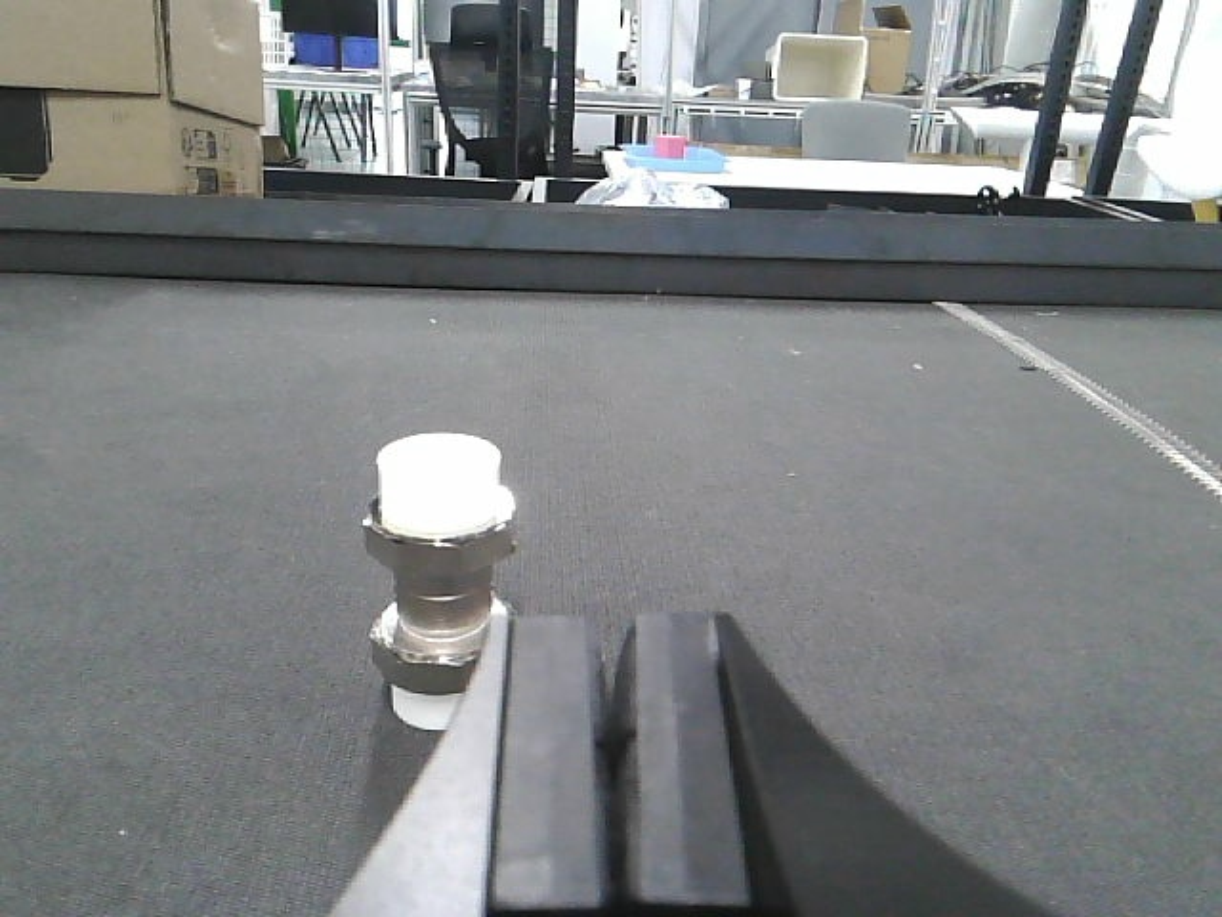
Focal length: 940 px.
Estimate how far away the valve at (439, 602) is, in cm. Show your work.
Real span ~ 10.1 cm
Endpoints: (439, 432), (439, 730)
Apparent span = 730 - 432 = 298 px
Depth = focal length * real span / apparent span = 940 * 10.1 / 298 = 31.9 cm
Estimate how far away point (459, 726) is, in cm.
9.3
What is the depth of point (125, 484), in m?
0.482
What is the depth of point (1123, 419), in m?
0.635
